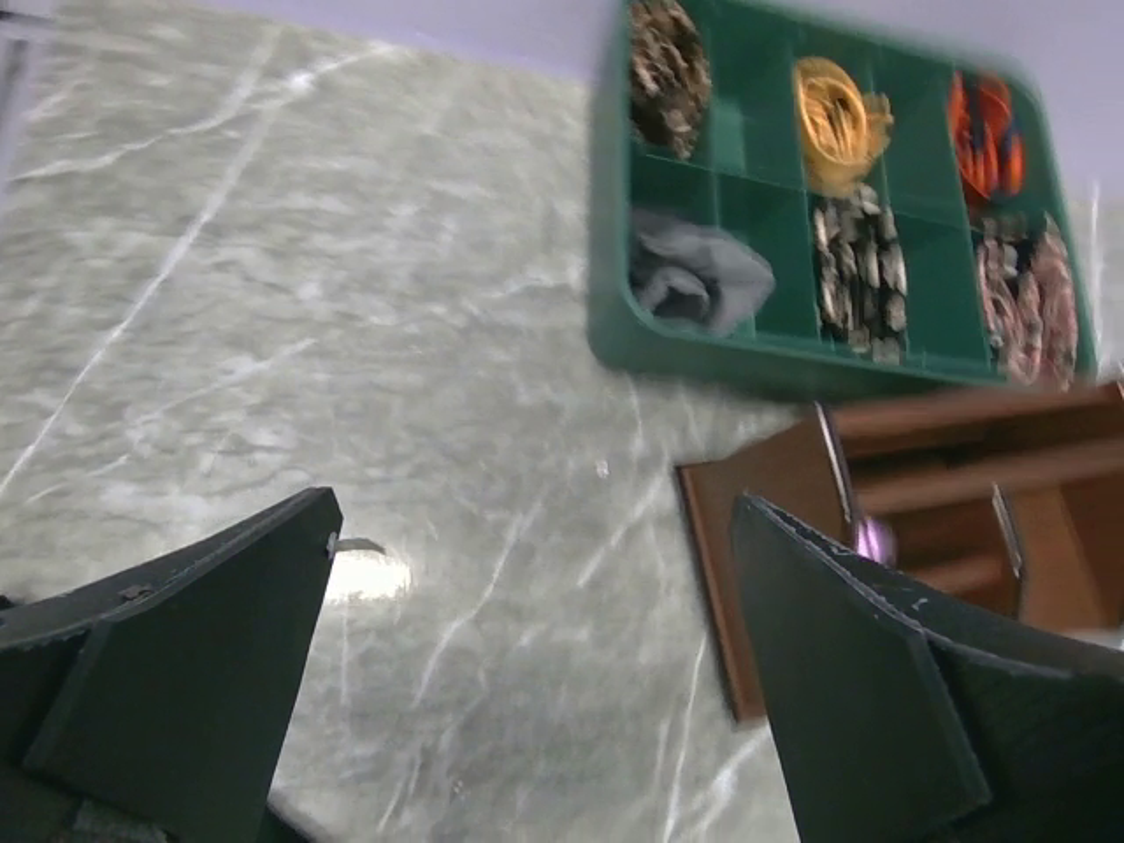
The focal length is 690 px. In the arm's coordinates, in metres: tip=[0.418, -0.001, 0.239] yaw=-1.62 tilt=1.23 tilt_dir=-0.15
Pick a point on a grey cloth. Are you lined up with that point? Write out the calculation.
Grey cloth: pixel (692, 273)
Where the gripper would land if lowered straight down: (441, 596)
Gap right in the image ≈ 0.112 m
Gap up in the image ≈ 0.162 m
Image right, in the arm's axes = (cos(yaw), sin(yaw)) = (cos(-1.62), sin(-1.62)) = (-0.049, -0.999)
Image up, in the arm's axes = (-sin(yaw), cos(yaw)) = (0.999, -0.049)
Move = gap right × image right + gap up × image up = 0.112 × (-0.049, -0.999) + 0.162 × (0.999, -0.049) = (0.156, -0.120) m
Target = tip + move = (0.418, -0.001) + (0.156, -0.120) = (0.574, -0.121) m
Length of the move = √(0.156² + (-0.120)²) = 0.197 m
Lined up (within 0.02 m)? 0.197 ≥ 0.02, so no
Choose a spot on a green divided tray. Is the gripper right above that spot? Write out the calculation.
Green divided tray: pixel (743, 185)
Where the gripper would land if lowered straight down: (441, 596)
Gap right in the image ≈ 0.157 m
Gap up in the image ≈ 0.237 m
Image right, in the arm's axes = (cos(yaw), sin(yaw)) = (cos(-1.62), sin(-1.62)) = (-0.049, -0.999)
Image up, in the arm's axes = (-sin(yaw), cos(yaw)) = (0.999, -0.049)
Move = gap right × image right + gap up × image up = 0.157 × (-0.049, -0.999) + 0.237 × (0.999, -0.049) = (0.229, -0.168) m
Target = tip + move = (0.418, -0.001) + (0.229, -0.168) = (0.647, -0.169) m
Length of the move = √(0.229² + (-0.168)²) = 0.284 m
Lined up (within 0.02 m)? 0.284 ≥ 0.02, so no
